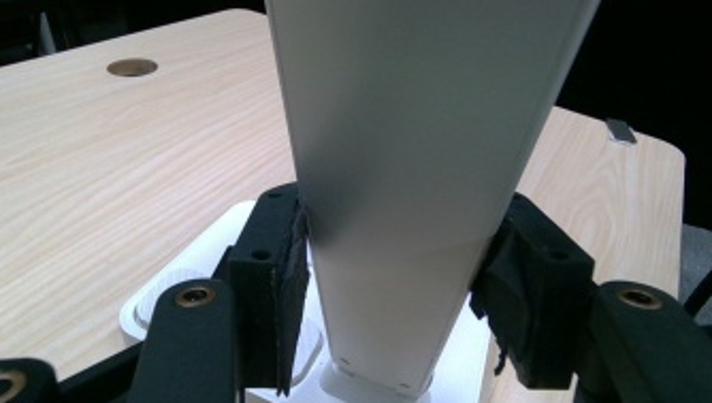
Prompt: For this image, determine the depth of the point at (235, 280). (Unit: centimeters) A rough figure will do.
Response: approx. 8 cm

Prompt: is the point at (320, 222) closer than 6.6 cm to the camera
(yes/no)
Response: no

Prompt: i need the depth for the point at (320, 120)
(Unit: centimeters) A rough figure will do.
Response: approx. 7 cm

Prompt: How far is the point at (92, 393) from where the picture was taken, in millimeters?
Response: approx. 64 mm

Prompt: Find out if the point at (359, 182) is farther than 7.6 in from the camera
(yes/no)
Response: no

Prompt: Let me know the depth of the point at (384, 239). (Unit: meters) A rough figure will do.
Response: approx. 0.09 m

